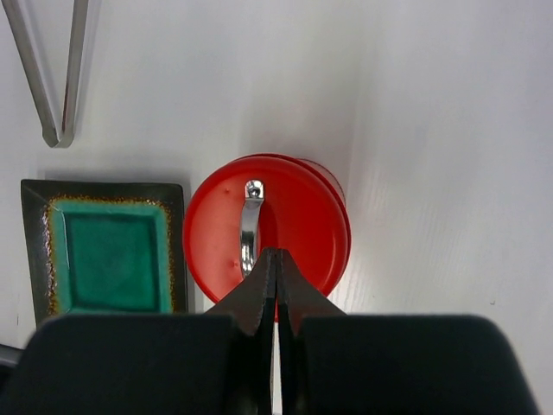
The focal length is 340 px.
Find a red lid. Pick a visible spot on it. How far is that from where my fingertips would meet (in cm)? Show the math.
Where the fingertips would meet: at (275, 255), depth ≈ 14.9 cm
Red lid: at (302, 216), depth ≈ 19.8 cm
Ahead = object depth - fingertip depth = 19.8 - 14.9 = 4.9 cm
Right of the fingertips ≈ 1.5 cm
Down from the fingertips ≈ -1.6 cm
Straight-line distance = √(ahead² + right² + down²) = √(4.9² + 1.5² + (-1.6)²) = 5.4 cm
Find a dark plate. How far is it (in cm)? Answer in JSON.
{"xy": [104, 251], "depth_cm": 40.6}
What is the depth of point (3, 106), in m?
0.412
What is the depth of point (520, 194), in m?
0.324
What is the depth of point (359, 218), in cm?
35.5
